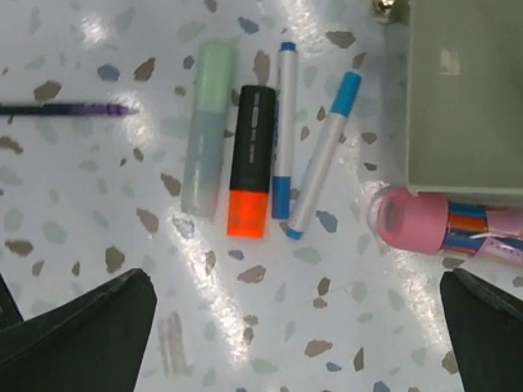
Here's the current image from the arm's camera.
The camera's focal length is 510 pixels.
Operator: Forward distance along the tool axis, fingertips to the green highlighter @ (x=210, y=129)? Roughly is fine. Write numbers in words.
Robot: nineteen centimetres
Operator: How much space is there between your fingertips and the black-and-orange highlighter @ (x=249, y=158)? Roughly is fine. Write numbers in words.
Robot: twenty-one centimetres
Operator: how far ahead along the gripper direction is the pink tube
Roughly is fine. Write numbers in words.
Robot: twelve centimetres
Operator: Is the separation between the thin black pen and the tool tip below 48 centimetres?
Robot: yes
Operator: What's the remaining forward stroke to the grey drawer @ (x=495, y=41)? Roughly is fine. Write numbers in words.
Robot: twenty-two centimetres
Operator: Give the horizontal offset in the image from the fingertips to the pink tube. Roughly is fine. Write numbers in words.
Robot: right by twelve centimetres
